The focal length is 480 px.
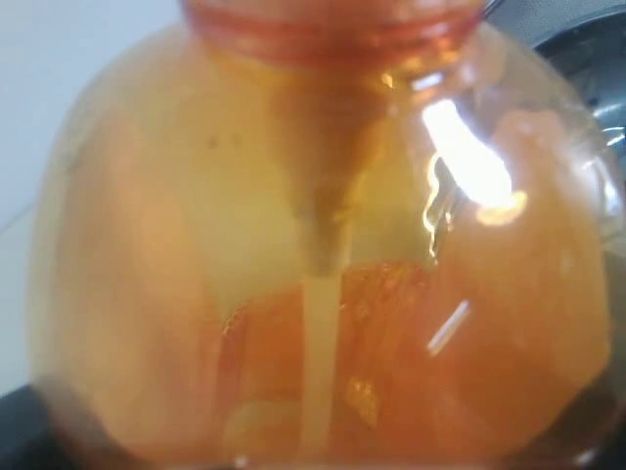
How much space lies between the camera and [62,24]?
12.69 inches

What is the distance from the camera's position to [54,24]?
32.0cm

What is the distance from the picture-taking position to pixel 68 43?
333 mm

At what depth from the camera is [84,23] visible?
329mm

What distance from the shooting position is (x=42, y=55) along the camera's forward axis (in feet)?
1.08
